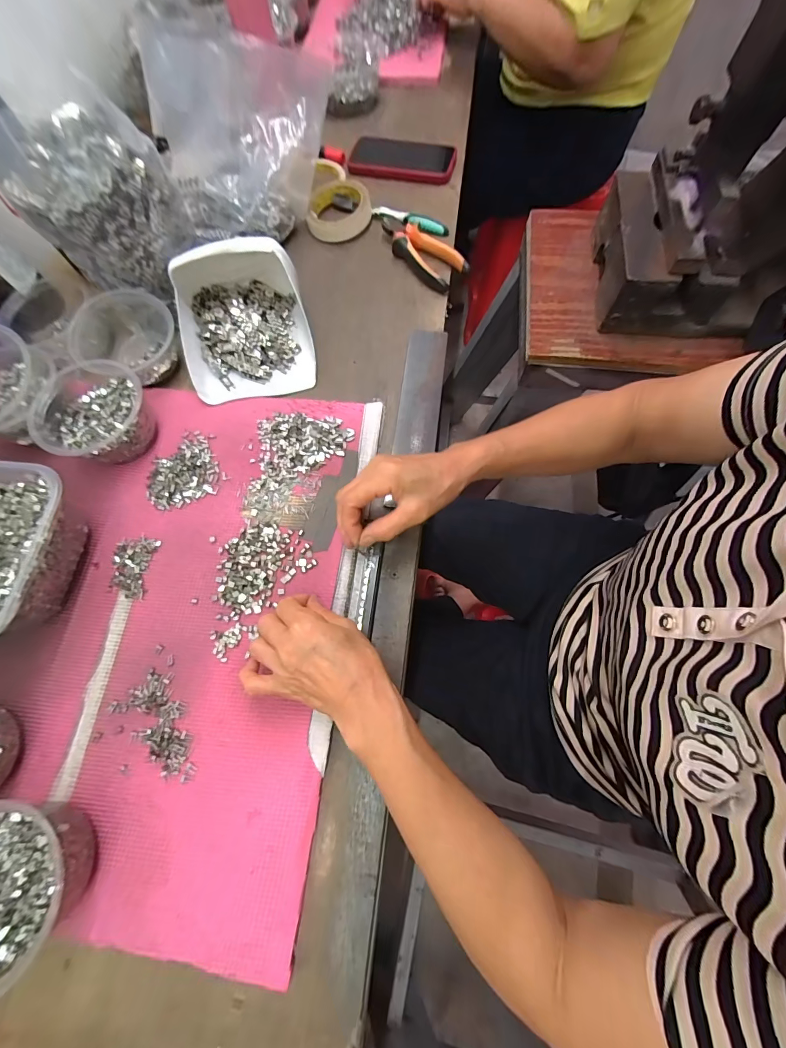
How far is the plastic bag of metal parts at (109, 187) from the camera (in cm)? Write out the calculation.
Edges: (7, 89), (183, 251)
Real span ~ 27.3 cm
Apparent span = sqrt((183 - 7)**2 + (251 - 89)**2) = 239 px
Focal length ~ 370 px
Distance from the camera = focal length * real span / apparent span = 370 * 27.3 / 239 = 42.3 cm
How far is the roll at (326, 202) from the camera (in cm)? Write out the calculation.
Edges: (307, 213), (372, 213)
Real span ~ 9.8 cm
Apparent span = 372 - 307 = 65 px
Distance from the camera = focal length * real span / apparent span = 370 * 9.8 / 65 = 55.8 cm
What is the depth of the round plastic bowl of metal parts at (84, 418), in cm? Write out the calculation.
Edges: (28, 419), (155, 419)
Real span ~ 14.3 cm
Apparent span = 155 - 28 = 127 px
Distance from the camera = focal length * real span / apparent span = 370 * 14.3 / 127 = 41.7 cm
